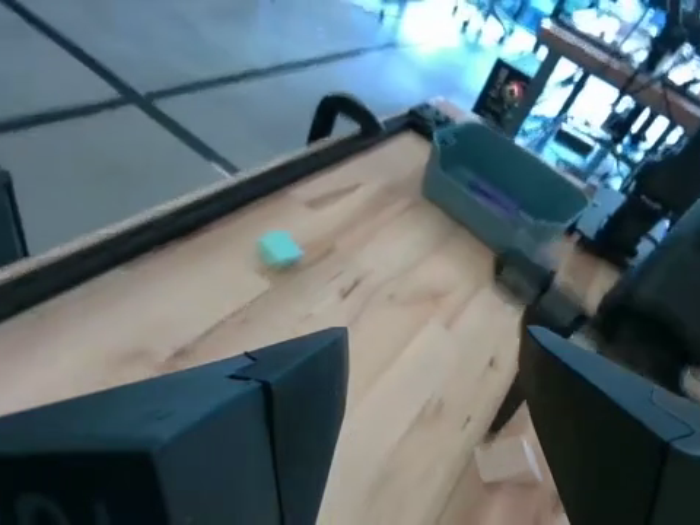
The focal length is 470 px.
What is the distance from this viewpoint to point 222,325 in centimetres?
39.7

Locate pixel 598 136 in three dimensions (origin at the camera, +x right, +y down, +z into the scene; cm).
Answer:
(150.1, -76.2, 272.5)

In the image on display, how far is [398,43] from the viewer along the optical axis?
3.57 meters

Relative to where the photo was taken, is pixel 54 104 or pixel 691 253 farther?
pixel 54 104

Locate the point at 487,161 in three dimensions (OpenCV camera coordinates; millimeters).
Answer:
(200, -146, 670)

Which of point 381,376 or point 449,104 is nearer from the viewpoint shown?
point 381,376

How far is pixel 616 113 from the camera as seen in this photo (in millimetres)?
2782

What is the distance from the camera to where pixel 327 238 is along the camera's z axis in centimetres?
51.1

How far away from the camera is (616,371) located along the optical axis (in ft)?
0.25

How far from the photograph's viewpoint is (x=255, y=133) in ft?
7.09

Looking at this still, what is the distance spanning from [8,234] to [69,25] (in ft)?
6.54

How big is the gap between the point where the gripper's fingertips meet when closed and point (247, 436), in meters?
0.06

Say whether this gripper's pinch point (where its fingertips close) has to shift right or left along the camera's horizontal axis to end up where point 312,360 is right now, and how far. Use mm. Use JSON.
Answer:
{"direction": "left", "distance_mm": 26}

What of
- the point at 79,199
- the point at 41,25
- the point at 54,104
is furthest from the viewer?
the point at 41,25

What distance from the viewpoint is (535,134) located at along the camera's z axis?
8.540 feet

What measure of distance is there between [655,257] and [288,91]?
2503 millimetres

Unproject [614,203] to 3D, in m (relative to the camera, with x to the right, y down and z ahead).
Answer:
(0.423, -0.095, 0.719)

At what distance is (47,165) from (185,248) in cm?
150.9

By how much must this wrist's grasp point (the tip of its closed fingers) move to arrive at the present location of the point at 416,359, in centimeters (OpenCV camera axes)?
(4.2, 6.8, 32.0)

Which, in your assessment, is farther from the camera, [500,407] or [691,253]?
[500,407]

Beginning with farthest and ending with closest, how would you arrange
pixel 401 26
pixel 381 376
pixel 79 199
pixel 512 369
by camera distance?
pixel 401 26 → pixel 79 199 → pixel 512 369 → pixel 381 376

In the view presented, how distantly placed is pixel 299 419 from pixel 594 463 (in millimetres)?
47

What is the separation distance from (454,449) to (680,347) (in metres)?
0.20

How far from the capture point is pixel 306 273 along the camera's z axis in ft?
1.53

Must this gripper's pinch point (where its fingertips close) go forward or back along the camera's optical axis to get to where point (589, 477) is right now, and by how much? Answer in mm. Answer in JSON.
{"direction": "back", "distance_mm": 36}

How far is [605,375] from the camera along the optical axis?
7.4 cm

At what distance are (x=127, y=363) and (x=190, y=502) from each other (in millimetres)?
347
